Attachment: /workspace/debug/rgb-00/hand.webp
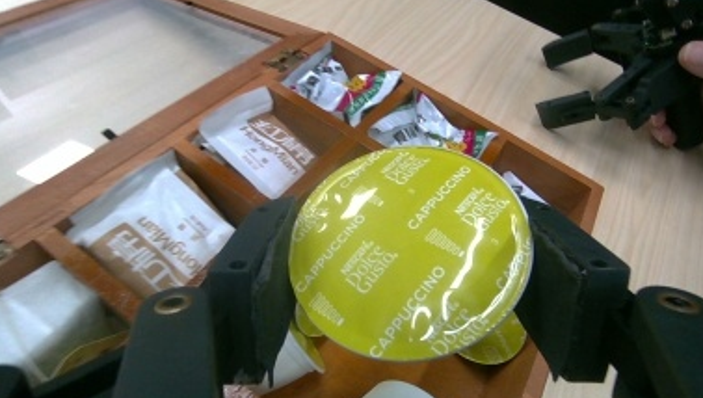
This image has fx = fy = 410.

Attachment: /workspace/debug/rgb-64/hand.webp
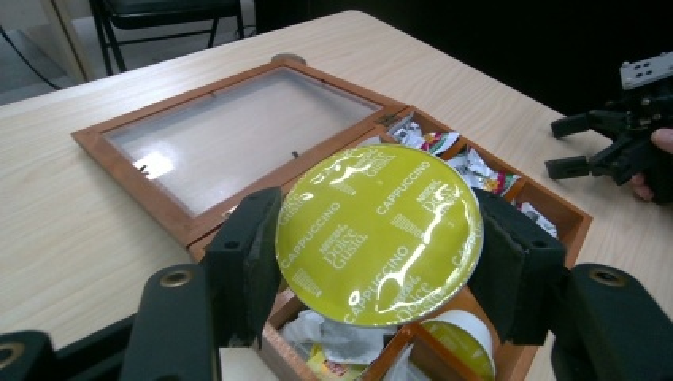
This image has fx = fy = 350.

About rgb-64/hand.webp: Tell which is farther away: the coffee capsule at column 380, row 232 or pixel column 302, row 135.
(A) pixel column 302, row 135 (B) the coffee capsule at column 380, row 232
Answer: (A)
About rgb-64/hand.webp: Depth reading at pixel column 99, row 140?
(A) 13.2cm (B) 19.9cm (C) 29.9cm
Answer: (C)
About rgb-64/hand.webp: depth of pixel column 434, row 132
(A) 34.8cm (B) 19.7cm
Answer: (A)
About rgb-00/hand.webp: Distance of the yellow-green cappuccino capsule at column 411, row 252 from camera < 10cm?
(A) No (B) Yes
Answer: (B)
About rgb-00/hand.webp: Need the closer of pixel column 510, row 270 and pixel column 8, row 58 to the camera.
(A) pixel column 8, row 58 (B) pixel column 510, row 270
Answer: (B)
